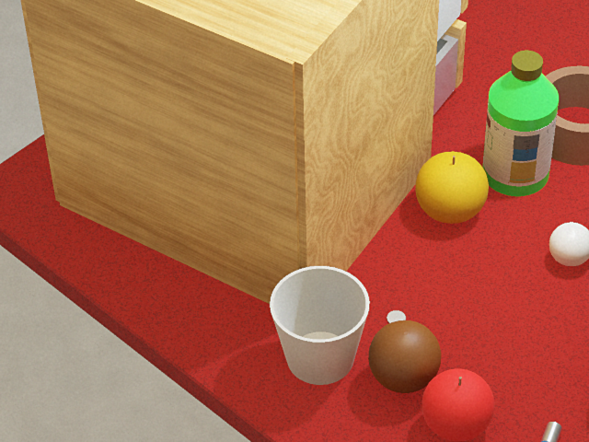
Prompt: What distance separates the surface at x=31, y=100 from the camera (metres)? Round it.
Response: 3.2 metres.

Prompt: What distance separates the bottle near x=520, y=128 from the camera (metres)? Round it.
Response: 1.7 metres.

Prompt: What distance separates the ball near x=404, y=356 from the camera (metres)? Round it.
Response: 1.5 metres.

Prompt: What distance separates the cup near x=319, y=316 from the camera (metres)? Round it.
Response: 1.6 metres.

